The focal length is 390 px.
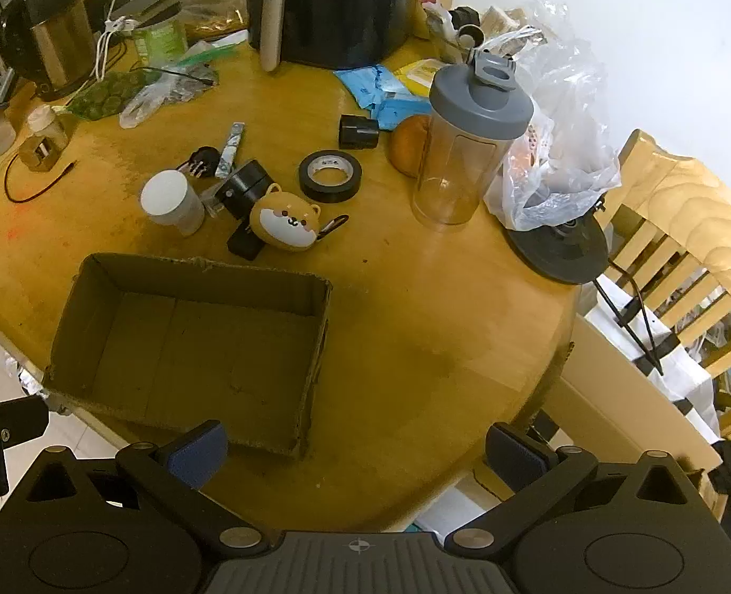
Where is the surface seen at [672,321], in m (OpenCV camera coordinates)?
(0.515, 0.029, 0.519)

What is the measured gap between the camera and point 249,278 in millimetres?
319

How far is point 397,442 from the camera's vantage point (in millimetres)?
327

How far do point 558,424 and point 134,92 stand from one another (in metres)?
0.807

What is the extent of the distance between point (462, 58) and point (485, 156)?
0.989ft

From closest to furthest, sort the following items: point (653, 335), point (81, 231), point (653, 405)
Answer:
point (81, 231) → point (653, 405) → point (653, 335)

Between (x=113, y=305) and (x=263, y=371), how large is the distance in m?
0.175

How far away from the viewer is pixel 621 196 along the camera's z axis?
43.8cm

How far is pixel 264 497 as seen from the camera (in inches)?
11.55

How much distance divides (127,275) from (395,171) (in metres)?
0.329

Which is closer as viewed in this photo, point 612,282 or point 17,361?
point 17,361

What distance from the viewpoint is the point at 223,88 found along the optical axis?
0.542 m

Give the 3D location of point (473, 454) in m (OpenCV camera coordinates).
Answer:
(0.098, 0.140, 0.328)

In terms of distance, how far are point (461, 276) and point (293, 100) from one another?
35.9 centimetres

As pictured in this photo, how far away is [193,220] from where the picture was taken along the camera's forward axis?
38.7cm

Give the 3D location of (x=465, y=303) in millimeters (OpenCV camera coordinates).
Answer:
(102, 6, 398)

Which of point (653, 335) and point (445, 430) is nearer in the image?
point (445, 430)

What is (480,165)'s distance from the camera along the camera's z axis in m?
0.338

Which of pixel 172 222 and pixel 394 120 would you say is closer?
pixel 172 222

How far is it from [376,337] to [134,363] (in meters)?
0.234

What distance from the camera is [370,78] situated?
0.543 m

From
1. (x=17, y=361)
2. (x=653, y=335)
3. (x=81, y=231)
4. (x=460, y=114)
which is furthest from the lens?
(x=653, y=335)

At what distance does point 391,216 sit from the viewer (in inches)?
17.33
